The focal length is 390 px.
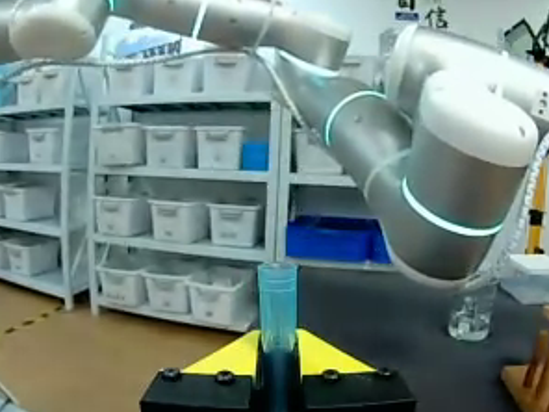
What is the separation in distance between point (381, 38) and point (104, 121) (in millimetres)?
1989

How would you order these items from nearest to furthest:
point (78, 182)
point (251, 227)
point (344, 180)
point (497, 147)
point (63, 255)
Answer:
point (497, 147)
point (344, 180)
point (251, 227)
point (63, 255)
point (78, 182)

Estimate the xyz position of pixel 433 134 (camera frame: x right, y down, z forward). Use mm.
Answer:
(122, -54, 281)

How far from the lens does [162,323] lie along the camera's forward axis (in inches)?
89.28

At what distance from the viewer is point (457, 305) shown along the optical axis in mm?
466

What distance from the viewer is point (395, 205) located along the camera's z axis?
33.6cm

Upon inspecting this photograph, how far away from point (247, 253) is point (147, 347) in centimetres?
76.0

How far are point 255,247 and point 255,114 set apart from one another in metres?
0.865

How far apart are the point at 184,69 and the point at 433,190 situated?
2.094 meters

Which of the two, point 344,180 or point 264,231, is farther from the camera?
point 264,231

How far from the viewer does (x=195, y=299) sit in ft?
6.927

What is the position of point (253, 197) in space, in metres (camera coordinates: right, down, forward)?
(-0.137, -0.054, 2.507)

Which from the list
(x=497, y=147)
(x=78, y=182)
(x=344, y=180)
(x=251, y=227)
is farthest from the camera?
(x=78, y=182)

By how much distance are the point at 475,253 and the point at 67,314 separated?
2530 millimetres

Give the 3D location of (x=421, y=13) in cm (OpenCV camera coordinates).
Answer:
(98.7, -128.0, 226.5)

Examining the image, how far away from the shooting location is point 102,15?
1.588 ft

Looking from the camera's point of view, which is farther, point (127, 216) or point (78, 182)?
point (78, 182)

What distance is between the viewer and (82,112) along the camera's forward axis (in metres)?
2.436

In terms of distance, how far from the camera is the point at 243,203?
8.213 feet

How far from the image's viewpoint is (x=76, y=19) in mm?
441

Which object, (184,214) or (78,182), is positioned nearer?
(184,214)

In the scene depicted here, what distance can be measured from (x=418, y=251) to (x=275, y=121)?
1.730 meters

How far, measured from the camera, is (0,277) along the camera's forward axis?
2680 millimetres
